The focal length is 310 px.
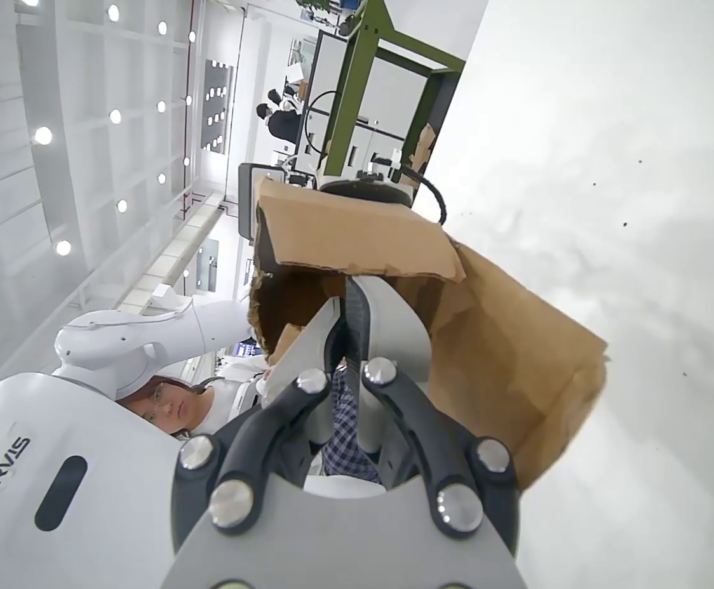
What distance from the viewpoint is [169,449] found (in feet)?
1.225

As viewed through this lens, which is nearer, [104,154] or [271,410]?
[271,410]

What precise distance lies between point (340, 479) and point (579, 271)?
45.7 cm

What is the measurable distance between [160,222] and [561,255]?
6631 millimetres

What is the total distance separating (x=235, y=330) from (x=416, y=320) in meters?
0.495

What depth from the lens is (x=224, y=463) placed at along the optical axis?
67 mm

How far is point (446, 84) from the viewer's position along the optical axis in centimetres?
96.7

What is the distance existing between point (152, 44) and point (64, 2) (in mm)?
1661

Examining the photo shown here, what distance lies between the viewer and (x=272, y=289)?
0.492 ft

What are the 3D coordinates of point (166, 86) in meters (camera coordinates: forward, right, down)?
(4.909, -3.244, -3.541)

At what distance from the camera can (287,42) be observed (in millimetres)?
5294

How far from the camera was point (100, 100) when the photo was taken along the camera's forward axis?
3.686 metres

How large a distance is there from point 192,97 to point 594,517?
743.5 centimetres

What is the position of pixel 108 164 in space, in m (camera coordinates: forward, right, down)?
(4.090, -3.516, -1.845)

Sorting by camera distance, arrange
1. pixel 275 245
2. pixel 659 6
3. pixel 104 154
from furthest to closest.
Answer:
1. pixel 104 154
2. pixel 659 6
3. pixel 275 245

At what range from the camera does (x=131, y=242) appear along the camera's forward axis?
489.4 centimetres

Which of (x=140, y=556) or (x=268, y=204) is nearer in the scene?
(x=268, y=204)

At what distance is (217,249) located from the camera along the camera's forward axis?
609.1cm

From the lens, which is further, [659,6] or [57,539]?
[57,539]

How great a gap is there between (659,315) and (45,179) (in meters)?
5.103

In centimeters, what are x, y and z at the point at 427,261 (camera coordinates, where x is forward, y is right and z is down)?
(12.5, 2.9, -1.4)

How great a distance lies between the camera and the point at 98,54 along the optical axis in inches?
136.45

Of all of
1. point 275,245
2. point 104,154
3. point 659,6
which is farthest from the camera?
point 104,154
